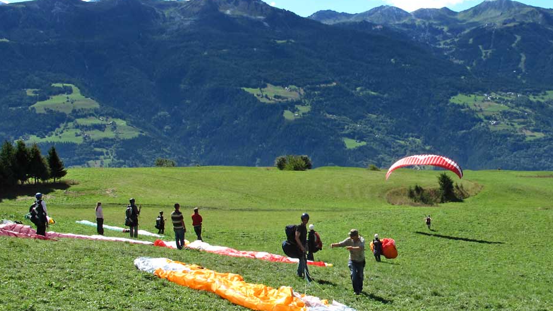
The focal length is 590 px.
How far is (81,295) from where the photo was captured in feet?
64.0

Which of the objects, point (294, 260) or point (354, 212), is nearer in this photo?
point (294, 260)

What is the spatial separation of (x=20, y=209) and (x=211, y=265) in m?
34.8

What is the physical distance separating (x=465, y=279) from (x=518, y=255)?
12.6m

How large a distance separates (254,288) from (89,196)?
61167mm

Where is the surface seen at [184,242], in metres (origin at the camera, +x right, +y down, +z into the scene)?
(-5.43, 5.12, 34.78)

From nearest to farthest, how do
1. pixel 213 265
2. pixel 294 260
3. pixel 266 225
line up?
pixel 213 265
pixel 294 260
pixel 266 225

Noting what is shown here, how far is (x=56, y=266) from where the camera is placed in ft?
74.9

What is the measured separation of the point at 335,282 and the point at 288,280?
219 centimetres

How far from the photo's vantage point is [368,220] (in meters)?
55.4

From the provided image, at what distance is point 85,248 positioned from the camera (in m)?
27.2

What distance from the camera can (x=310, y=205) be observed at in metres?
79.8

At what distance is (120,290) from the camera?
2059 centimetres

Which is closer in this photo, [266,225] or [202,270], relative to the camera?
[202,270]

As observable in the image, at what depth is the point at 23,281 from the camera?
20.2 metres

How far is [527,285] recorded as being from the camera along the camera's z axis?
3199 centimetres

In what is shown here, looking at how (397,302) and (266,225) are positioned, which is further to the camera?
(266,225)

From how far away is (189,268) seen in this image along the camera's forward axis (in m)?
23.5

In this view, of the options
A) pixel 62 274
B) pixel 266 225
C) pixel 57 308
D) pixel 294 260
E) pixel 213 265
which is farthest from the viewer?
pixel 266 225

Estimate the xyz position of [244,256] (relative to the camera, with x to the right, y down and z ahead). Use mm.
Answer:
(-1772, 5600, 32530)

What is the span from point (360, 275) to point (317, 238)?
9.93ft

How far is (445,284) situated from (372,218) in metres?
27.4

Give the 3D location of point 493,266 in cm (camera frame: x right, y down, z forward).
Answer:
(1437, 732, 3838)
